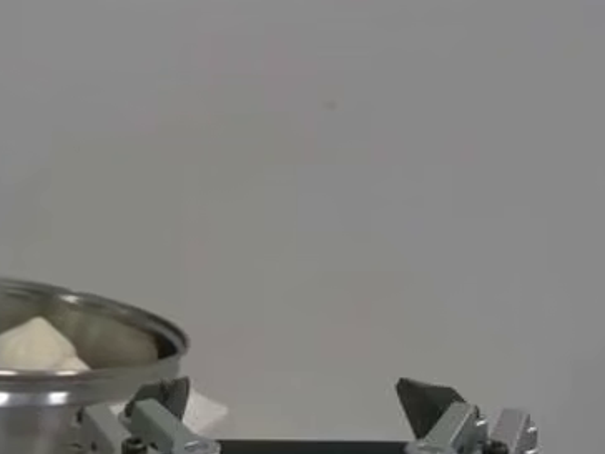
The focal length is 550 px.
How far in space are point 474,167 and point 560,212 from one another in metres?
0.090

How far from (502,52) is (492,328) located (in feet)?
0.888

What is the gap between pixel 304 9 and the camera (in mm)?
618

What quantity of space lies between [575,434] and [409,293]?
0.661ft

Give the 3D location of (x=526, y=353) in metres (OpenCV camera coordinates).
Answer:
(0.215, 0.122, 0.531)

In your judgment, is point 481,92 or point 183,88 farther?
point 183,88

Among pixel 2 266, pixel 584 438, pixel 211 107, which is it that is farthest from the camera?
pixel 2 266

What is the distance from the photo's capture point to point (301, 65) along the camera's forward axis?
0.613 metres

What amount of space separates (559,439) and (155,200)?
0.503 meters

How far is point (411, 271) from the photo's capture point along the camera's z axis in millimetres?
563

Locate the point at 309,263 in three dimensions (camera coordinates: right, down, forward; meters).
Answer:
(0.007, 0.040, 0.593)

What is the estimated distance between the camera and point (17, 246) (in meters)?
0.714

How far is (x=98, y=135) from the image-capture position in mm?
689

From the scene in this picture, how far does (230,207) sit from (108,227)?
16.9cm

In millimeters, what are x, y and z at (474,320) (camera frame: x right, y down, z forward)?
(169, 93, 544)

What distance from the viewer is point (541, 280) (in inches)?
20.91

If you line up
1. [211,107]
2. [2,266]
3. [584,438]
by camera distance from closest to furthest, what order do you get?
[584,438] < [211,107] < [2,266]

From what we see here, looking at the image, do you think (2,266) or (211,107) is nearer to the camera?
(211,107)

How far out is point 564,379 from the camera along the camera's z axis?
20.50 inches

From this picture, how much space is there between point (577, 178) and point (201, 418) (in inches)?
16.25

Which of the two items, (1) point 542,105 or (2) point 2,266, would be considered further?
(2) point 2,266

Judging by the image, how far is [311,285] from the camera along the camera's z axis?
591 millimetres

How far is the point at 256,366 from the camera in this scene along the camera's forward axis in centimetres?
60.3
